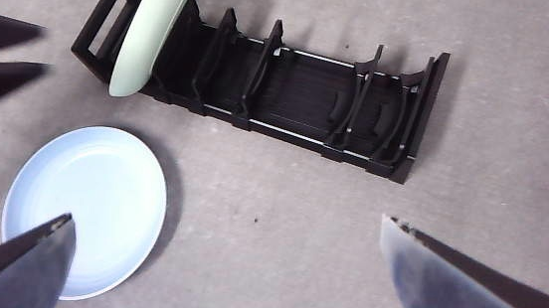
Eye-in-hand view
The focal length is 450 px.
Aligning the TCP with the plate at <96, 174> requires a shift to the left.
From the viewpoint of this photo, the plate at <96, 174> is 0.55 metres away.
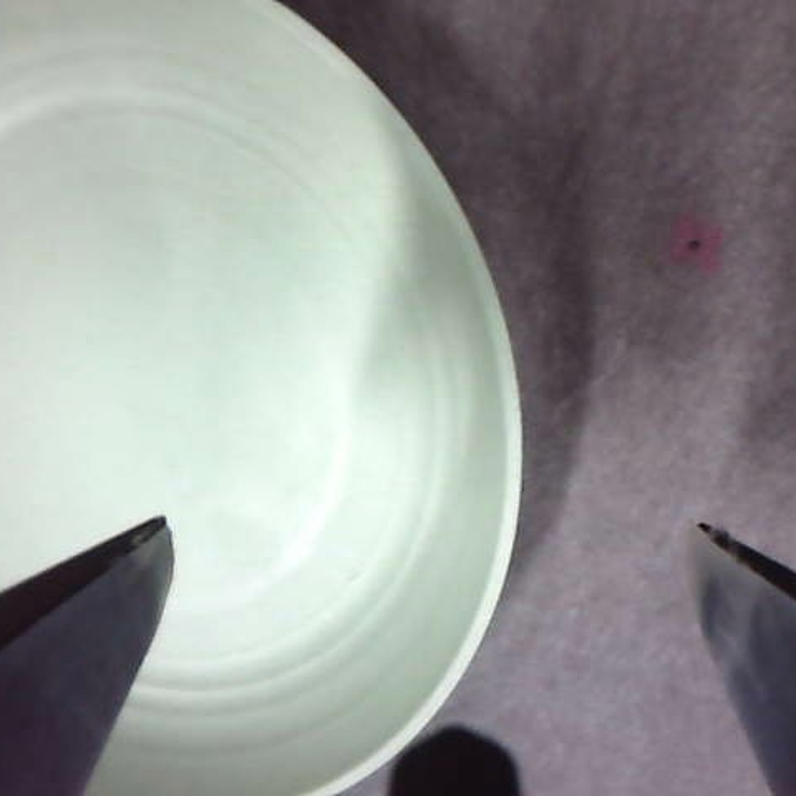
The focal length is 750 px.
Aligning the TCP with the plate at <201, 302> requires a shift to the left.
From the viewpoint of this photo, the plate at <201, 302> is 0.19 metres away.
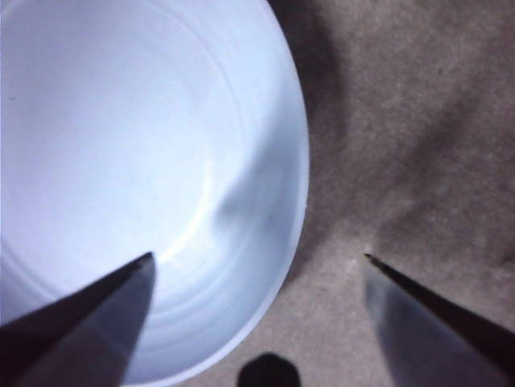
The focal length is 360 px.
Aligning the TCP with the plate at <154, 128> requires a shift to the left.
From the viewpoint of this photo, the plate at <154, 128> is 0.15 metres away.
